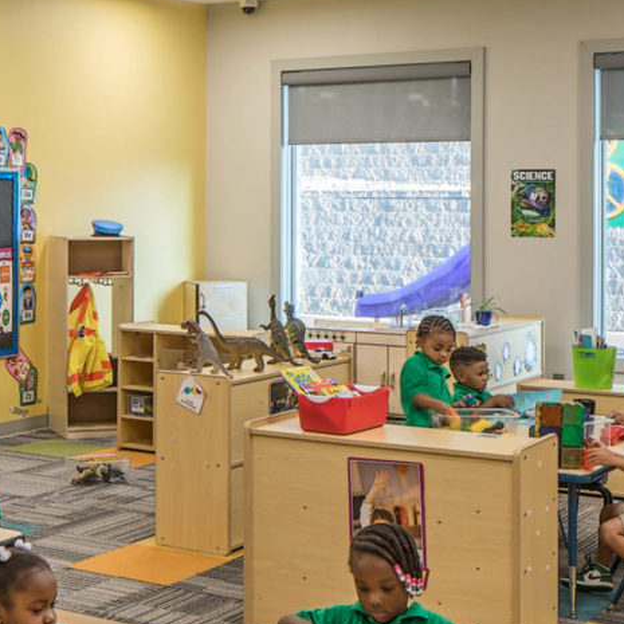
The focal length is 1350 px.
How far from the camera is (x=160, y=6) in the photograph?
11.3m

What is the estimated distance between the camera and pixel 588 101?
10.2 meters

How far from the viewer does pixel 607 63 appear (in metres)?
10.2

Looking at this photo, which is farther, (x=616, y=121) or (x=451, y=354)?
(x=616, y=121)

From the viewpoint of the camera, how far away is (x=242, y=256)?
11783mm

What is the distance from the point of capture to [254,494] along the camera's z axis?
5293 mm

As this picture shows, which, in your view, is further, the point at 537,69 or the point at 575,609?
the point at 537,69

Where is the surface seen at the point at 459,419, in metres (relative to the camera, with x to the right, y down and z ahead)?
(0.62, 0.46, 5.82)

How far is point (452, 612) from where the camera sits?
486 cm

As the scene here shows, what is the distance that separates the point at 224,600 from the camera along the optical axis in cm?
600

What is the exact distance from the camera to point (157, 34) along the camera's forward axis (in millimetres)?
11249

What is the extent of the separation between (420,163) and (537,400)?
4.81 meters

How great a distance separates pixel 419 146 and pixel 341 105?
0.75m

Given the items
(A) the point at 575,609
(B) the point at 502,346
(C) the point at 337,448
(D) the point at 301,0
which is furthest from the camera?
(D) the point at 301,0

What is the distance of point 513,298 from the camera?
34.8ft

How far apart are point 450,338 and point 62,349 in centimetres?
434

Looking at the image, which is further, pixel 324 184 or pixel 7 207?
pixel 324 184

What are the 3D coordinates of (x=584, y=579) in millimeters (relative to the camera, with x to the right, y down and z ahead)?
(1249, 1233, 6331)

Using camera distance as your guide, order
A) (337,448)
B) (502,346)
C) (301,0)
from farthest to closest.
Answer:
(301,0) → (502,346) → (337,448)

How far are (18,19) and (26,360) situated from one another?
8.19 feet

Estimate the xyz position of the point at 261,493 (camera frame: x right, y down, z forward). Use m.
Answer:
(-0.20, 0.71, 5.27)

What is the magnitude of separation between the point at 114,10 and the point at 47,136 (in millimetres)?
1345

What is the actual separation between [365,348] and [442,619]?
699 centimetres
